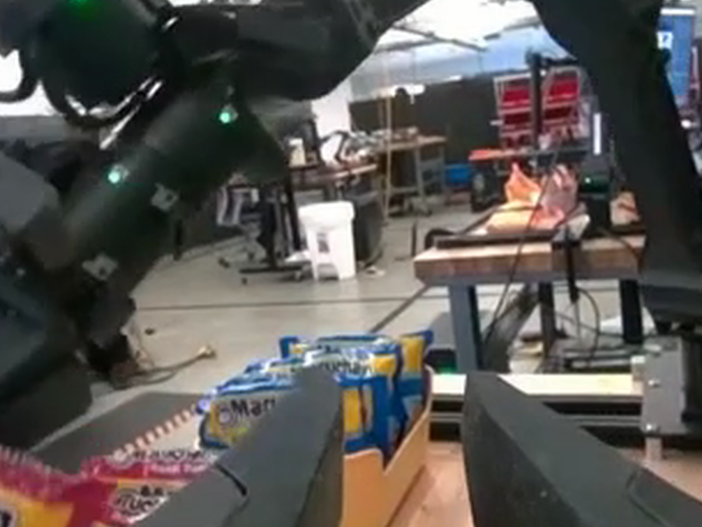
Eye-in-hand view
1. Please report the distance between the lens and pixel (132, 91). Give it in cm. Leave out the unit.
34.3
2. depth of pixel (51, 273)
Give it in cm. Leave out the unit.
30.0
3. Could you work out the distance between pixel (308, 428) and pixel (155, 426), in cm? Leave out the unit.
355.9
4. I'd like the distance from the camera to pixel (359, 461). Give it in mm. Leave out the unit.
502
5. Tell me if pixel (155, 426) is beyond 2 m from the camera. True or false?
True
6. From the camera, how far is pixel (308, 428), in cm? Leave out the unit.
8.3
